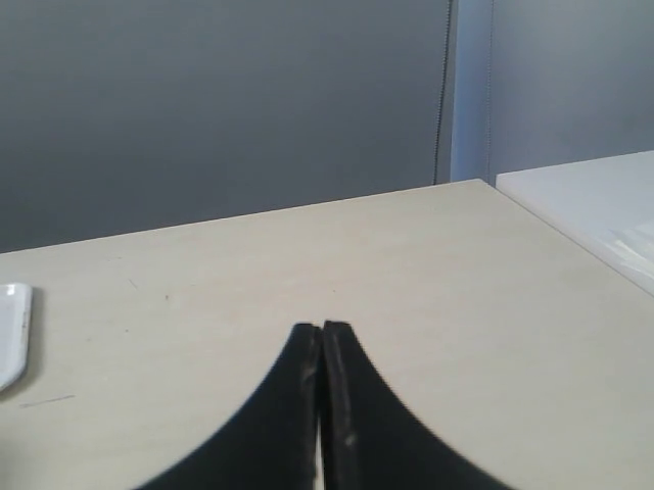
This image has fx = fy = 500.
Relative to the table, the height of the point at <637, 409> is 0.0 cm.
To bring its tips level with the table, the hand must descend 20.9 cm.
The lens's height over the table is 29.2 cm.
